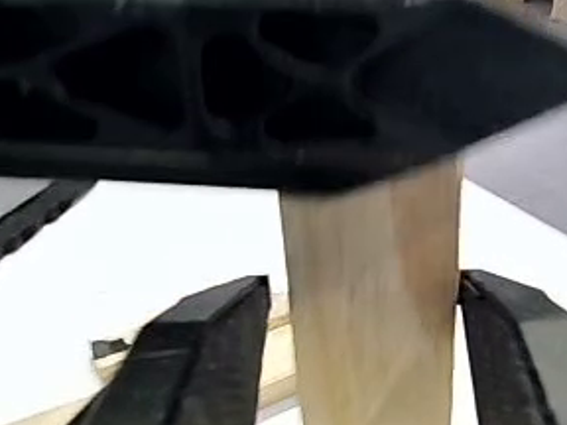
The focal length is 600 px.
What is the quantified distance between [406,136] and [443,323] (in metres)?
0.04

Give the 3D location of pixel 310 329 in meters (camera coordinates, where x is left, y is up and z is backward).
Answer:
(-0.005, -0.020, -0.102)

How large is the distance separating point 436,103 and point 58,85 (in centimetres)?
4.6

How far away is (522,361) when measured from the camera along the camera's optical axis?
66 millimetres

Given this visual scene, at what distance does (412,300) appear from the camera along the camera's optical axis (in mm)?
97

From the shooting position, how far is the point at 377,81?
0.242 feet

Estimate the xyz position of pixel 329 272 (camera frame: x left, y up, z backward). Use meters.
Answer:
(-0.008, -0.010, -0.096)

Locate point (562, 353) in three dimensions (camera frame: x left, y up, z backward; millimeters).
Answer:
(-32, -16, -65)

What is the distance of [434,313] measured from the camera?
3.82 inches

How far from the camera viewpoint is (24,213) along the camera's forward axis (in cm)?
9.5

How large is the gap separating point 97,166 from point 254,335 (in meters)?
0.03

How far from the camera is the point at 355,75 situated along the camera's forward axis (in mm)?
73

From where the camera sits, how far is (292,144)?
0.251ft

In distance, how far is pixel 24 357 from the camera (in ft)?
1.19

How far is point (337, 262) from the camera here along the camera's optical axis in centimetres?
9.4
